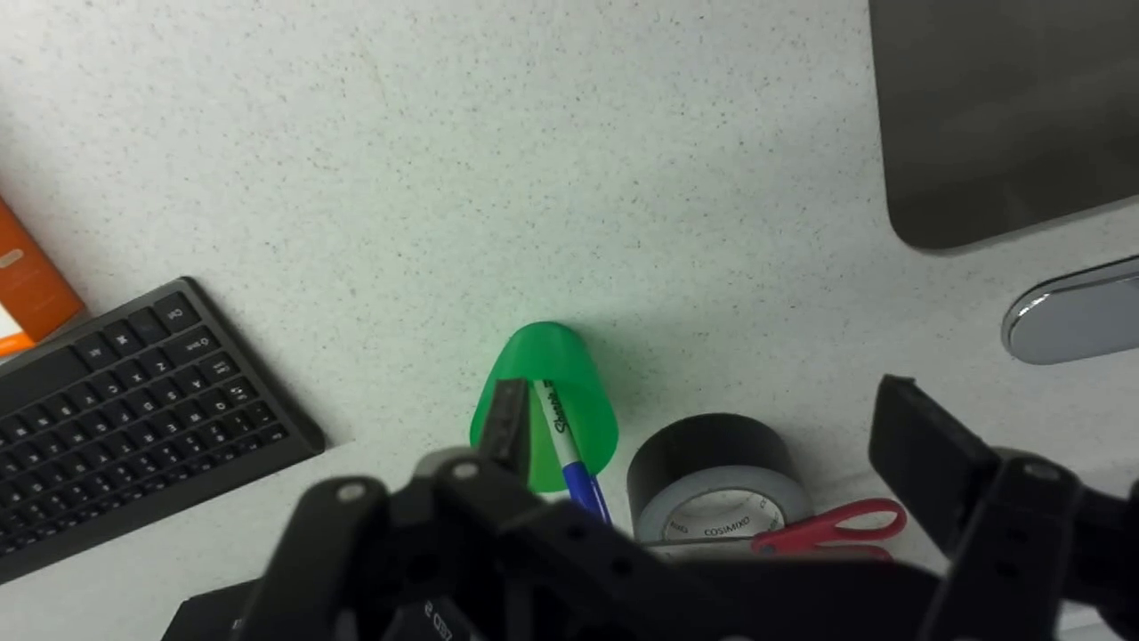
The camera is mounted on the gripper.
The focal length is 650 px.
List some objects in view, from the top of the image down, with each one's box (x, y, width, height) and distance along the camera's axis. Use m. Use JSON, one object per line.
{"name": "orange box", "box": [0, 200, 84, 157], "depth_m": 0.354}
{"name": "silver metal object", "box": [1002, 257, 137, 107], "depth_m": 0.403}
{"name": "black keyboard", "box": [0, 279, 325, 303], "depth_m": 0.402}
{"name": "green plastic cup", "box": [470, 321, 148, 171], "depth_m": 0.365}
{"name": "blue marker", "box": [533, 380, 78, 143], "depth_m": 0.344}
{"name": "black tape roll", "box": [626, 413, 186, 129], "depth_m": 0.396}
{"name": "red scissors", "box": [751, 499, 157, 61], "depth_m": 0.415}

